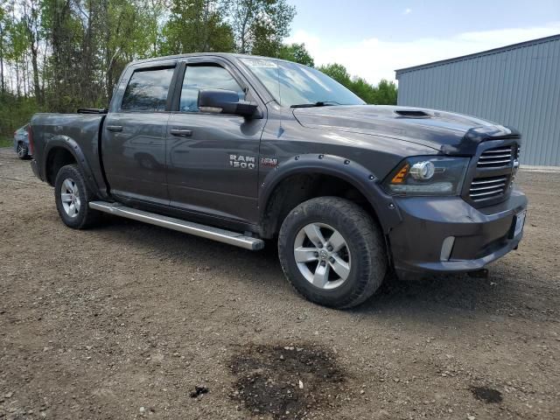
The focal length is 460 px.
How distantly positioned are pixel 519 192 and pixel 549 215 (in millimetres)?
3541

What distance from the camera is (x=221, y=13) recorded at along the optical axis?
105 ft

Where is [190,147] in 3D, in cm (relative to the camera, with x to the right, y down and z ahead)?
(-79, -55, 405)

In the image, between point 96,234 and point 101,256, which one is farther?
point 96,234

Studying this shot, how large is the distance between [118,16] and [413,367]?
30388mm

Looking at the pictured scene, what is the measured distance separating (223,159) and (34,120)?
140 inches

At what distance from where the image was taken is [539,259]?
181 inches

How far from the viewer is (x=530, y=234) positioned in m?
5.55

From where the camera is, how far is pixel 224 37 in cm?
3180

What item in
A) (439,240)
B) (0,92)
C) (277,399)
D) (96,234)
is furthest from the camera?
(0,92)

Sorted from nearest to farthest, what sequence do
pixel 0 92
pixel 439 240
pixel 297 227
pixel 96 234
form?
pixel 439 240 → pixel 297 227 → pixel 96 234 → pixel 0 92

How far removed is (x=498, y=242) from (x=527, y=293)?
2.52ft

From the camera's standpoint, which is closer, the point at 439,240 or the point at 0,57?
the point at 439,240

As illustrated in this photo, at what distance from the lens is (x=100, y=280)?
3.93 m

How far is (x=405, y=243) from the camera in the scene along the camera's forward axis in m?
2.96

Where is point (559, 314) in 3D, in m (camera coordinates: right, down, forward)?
(2.05, 0.77, 3.36)

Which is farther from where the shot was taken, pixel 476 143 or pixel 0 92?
pixel 0 92

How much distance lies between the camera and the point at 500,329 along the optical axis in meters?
3.11

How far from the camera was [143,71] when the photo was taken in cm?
489

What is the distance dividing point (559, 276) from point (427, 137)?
220cm

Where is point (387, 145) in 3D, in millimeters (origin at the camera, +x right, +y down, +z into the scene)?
(701, -420, 2992)

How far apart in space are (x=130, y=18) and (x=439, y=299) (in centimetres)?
2964

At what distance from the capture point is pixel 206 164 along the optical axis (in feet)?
12.9
